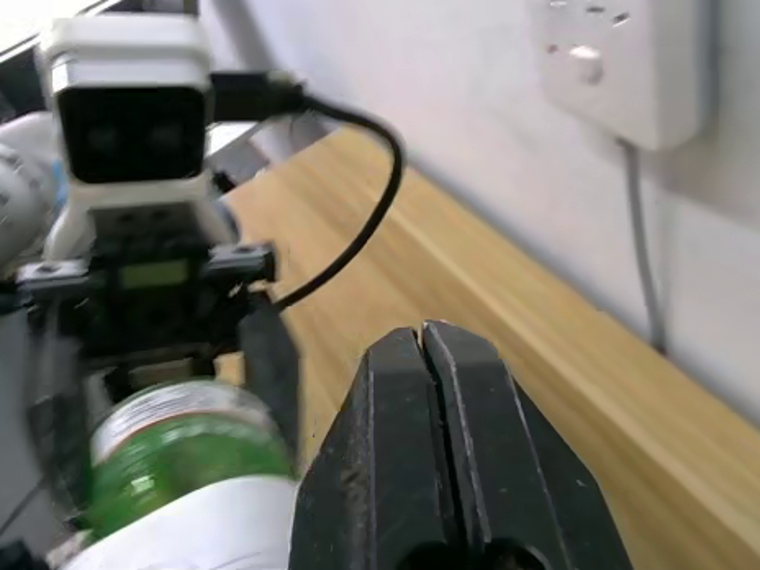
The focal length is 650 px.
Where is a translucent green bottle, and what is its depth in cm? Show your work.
Location: (176, 439)
Endpoints: (92, 473), (268, 418)
Span in pixels = √((268 − 92)² + (473 − 418)²) = 184 px
Actual span ≈ 4.0 cm
Distance from the camera = focal length × actual span ÷ span in pixels = 650 × 4.0 ÷ 184 = 14.1 cm
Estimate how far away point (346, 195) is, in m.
0.649
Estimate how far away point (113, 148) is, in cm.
18.8
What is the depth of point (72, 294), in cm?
19.0
